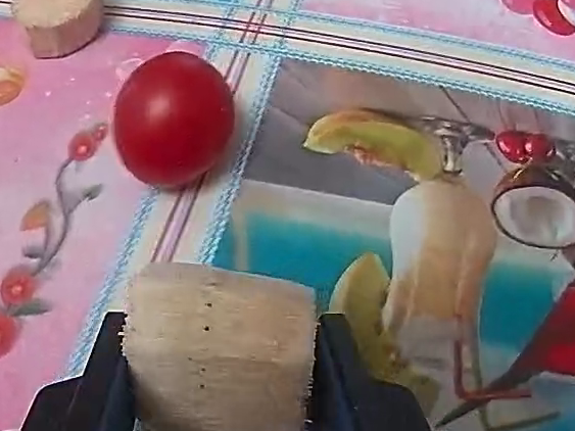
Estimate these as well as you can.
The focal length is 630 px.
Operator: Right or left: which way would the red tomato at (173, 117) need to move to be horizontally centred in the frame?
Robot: right
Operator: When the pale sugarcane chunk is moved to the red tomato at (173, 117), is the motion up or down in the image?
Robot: up
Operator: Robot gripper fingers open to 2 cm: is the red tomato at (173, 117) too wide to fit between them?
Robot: Yes
